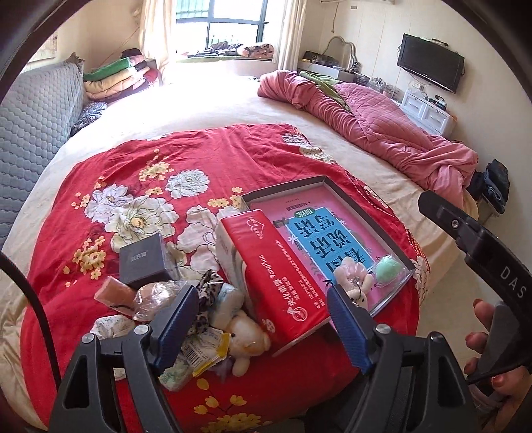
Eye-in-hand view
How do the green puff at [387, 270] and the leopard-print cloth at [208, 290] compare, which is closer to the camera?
the leopard-print cloth
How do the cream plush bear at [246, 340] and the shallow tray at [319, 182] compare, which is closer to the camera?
the cream plush bear
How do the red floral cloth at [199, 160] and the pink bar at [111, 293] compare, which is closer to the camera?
the pink bar
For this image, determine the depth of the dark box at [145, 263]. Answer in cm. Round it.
around 24cm
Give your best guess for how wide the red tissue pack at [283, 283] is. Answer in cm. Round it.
around 7cm
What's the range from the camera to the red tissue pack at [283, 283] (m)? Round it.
around 0.22m
